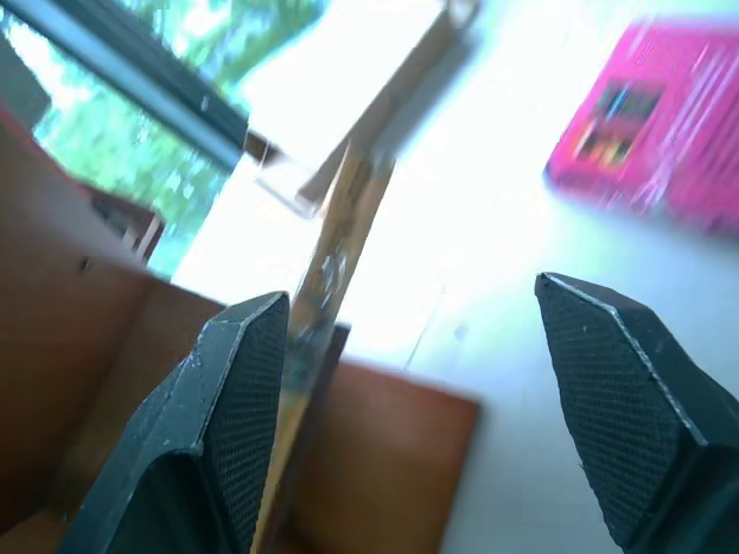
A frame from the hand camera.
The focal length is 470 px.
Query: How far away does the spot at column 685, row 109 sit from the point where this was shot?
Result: 0.353 m
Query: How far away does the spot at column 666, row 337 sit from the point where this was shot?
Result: 0.069 m
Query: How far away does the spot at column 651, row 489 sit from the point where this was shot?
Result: 0.064 m
